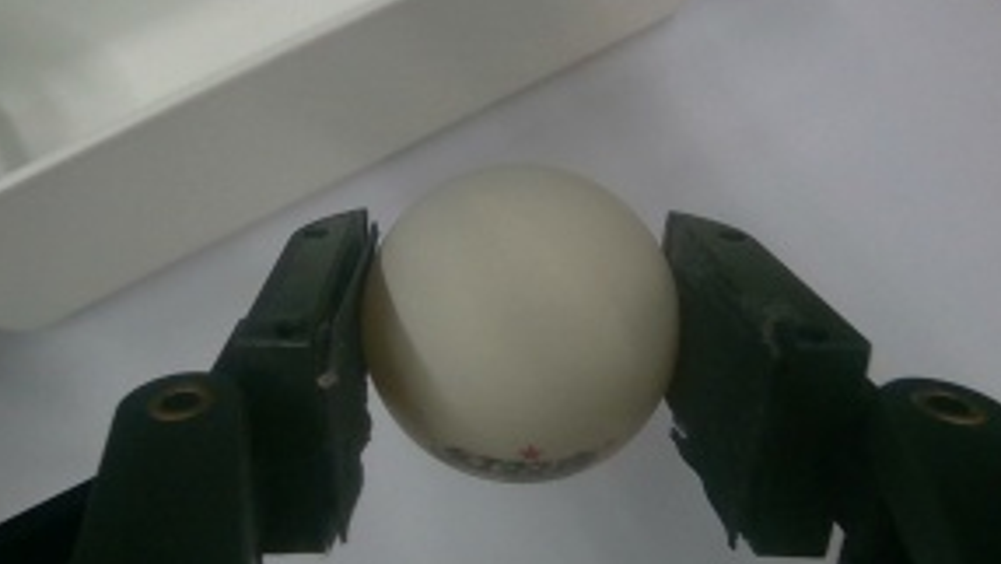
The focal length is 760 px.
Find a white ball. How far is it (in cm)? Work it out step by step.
Location: (519, 299)
Opposite edges: (365, 322), (677, 322)
Size in pixels = 677 - 365 = 312 px
Real size ≈ 3.7 cm
Depth = focal length × real size / size in pixels = 760 × 3.7 / 312 = 9.0 cm
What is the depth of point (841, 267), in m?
0.255
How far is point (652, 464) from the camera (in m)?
0.235
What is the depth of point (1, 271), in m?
0.193
